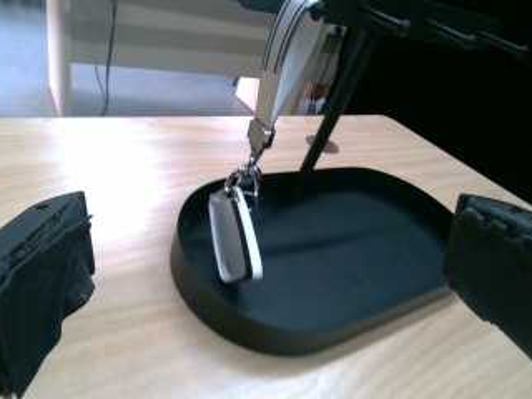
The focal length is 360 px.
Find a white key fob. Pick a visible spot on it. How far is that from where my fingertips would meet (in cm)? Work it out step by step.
Where the fingertips would meet: at (261, 223), depth: about 11.4 cm
White key fob: at (236, 253), depth: about 24.2 cm
Forward = object depth - fingertip depth = 24.2 - 11.4 = 12.8 cm
Right of the fingertips: about -0.6 cm
Down from the fingertips: about 2.9 cm
Straight-line distance = sqrt(forward^2 + right^2 + down^2) = sqrt(12.8^2 + (-0.6)^2 + 2.9^2) = 13.1 cm
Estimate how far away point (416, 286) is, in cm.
30.9
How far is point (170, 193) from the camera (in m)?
0.329
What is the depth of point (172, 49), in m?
1.582
